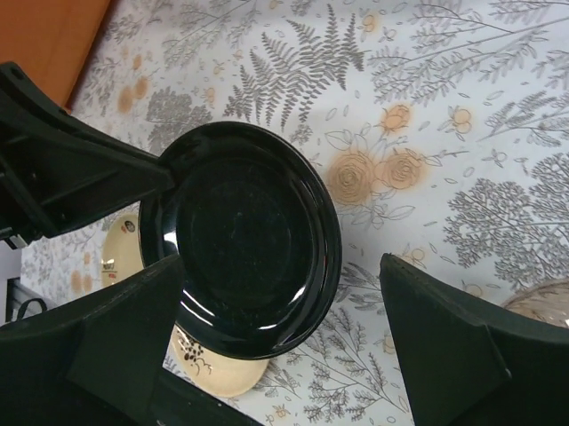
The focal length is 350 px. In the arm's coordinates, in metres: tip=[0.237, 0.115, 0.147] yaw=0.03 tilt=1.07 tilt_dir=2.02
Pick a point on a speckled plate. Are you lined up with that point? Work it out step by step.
Speckled plate: at (222, 376)
Going straight down, the gripper lands at: (333, 256)
Gap right in the image ≈ -0.173 m
Gap up in the image ≈ -0.130 m
Image right, in the arm's axes = (cos(yaw), sin(yaw)) = (cos(0.03), sin(0.03)) = (1.000, 0.030)
Image up, in the arm's axes = (-sin(yaw), cos(yaw)) = (-0.030, 1.000)
Move = gap right × image right + gap up × image up = -0.173 × (1.000, 0.030) + (-0.130) × (-0.030, 1.000) = (-0.169, -0.135) m
Goal = tip + move = (0.237, 0.115) + (-0.169, -0.135) = (0.068, -0.020) m
Length of the move = √((-0.169)² + (-0.135)²) = 0.216 m
Lined up (within 0.02 m)? 0.216 ≥ 0.02, so no
